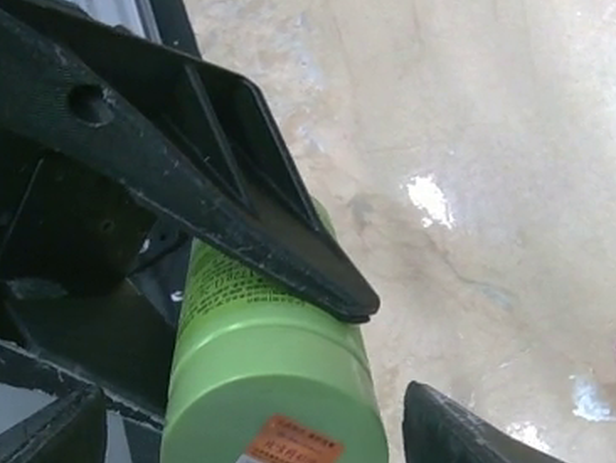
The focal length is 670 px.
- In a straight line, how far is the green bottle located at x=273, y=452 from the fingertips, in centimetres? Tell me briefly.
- The separation between the fingertips and the green bottle located at x=273, y=452 measures 1.5 cm.
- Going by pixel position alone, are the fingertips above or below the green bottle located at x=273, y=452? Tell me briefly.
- The fingertips appear above the green bottle located at x=273, y=452 in the shot.
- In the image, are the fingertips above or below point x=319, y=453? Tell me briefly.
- The fingertips appear above point x=319, y=453 in the image.
